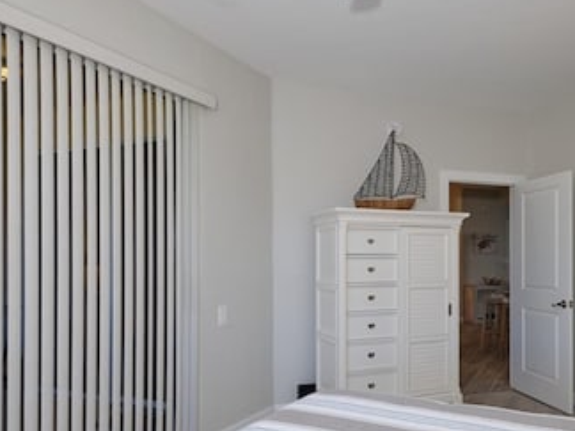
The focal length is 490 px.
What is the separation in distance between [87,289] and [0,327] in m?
0.42

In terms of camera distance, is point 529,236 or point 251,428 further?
point 529,236

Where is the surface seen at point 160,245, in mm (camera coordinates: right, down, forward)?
(-684, 178, 2910)

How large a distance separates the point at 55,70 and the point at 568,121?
3606 millimetres

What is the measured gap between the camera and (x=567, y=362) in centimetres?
343

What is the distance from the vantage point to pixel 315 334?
3745mm

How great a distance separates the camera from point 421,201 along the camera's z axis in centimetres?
410

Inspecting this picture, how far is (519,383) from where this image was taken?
4063mm

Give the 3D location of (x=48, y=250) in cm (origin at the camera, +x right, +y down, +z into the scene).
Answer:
(-99, 16, 228)

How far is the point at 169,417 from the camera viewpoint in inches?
113

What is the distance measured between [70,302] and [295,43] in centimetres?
195

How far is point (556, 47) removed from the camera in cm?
292

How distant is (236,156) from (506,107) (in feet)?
8.05

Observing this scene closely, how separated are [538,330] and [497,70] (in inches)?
84.2

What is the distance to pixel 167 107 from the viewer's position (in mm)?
3014

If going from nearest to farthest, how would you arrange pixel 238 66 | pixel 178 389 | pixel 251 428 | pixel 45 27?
pixel 251 428 → pixel 45 27 → pixel 178 389 → pixel 238 66

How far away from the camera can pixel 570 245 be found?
3.49 metres

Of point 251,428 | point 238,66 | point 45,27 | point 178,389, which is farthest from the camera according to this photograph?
point 238,66

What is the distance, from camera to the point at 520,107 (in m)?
4.18

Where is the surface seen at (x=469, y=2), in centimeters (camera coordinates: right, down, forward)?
(94, -109, 249)

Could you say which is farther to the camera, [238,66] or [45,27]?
[238,66]

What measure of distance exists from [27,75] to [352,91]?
241 cm
